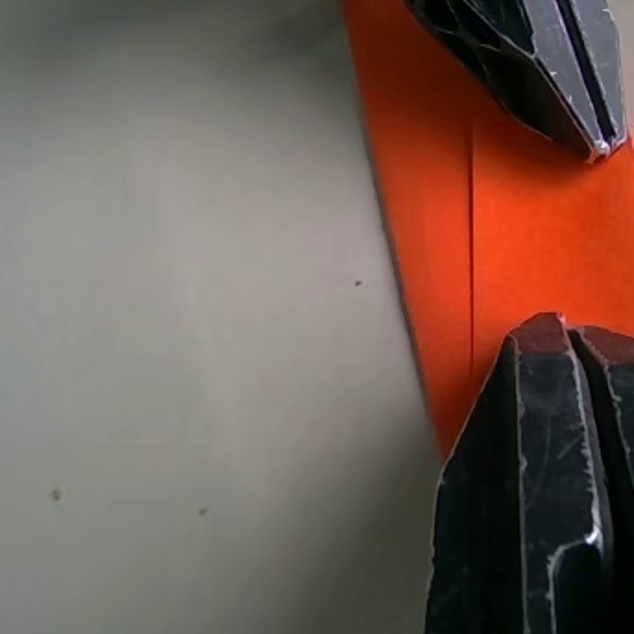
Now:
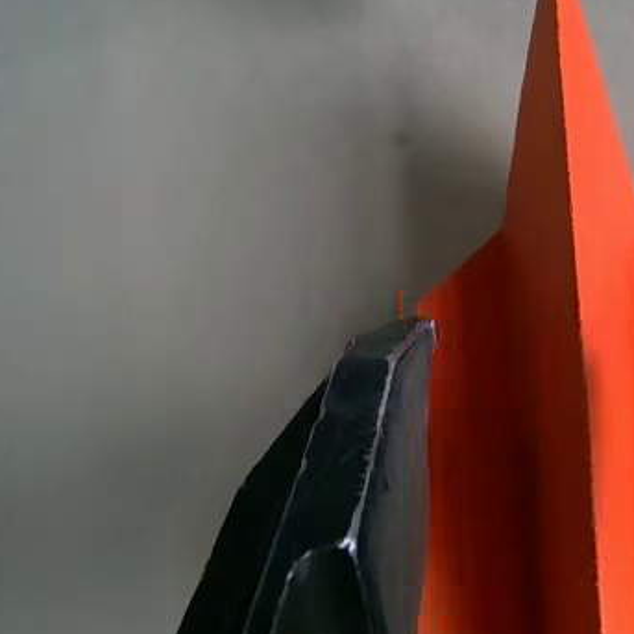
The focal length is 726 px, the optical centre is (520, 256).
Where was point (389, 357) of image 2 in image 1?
on the gripper
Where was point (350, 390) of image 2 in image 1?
on the gripper
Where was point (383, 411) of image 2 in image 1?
on the gripper
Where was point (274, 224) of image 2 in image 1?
[277, 103]
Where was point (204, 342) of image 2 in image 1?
[218, 233]
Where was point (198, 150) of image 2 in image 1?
[178, 62]
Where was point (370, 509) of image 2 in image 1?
on the gripper
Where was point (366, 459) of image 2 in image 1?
on the gripper
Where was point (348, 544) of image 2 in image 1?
on the gripper
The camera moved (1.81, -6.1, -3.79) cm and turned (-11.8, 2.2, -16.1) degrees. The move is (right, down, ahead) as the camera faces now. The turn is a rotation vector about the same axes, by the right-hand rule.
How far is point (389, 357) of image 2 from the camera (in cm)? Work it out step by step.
In image 1: it moves with the camera, so can't triangulate
Depth ≈ 7.8 cm
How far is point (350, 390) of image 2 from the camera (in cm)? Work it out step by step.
In image 1: it moves with the camera, so can't triangulate
Depth ≈ 7.3 cm
